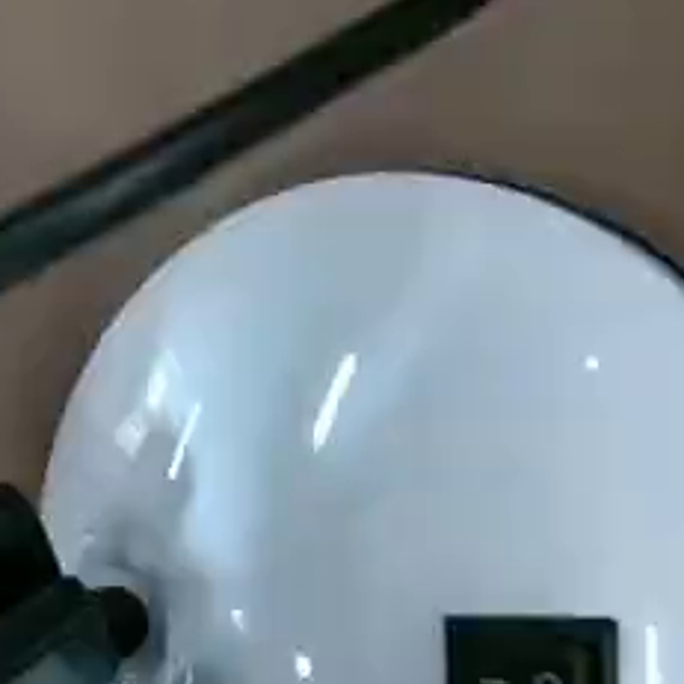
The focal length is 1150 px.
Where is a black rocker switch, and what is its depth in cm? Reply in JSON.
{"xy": [531, 676], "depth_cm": 16.4}
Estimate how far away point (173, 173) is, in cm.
21.0
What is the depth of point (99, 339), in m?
0.224
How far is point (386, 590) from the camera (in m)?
0.175
